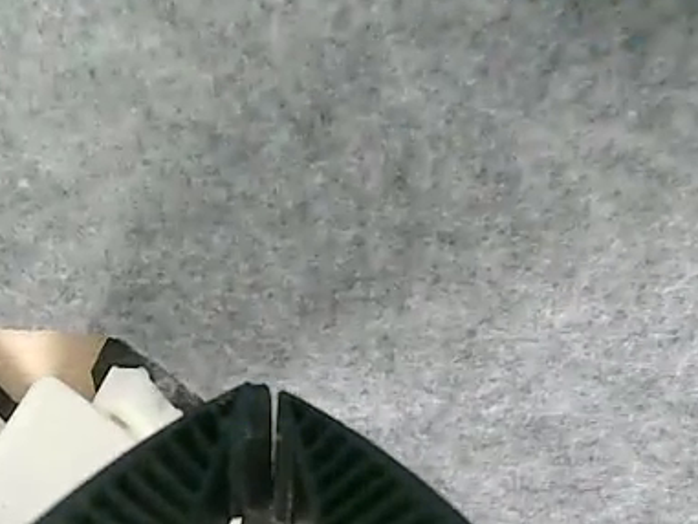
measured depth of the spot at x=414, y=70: 17.5 cm.
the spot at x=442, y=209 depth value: 19.0 cm.
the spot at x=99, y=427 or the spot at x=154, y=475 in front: The spot at x=154, y=475.
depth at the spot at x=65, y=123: 18.6 cm.
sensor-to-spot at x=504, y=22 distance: 16.9 cm.
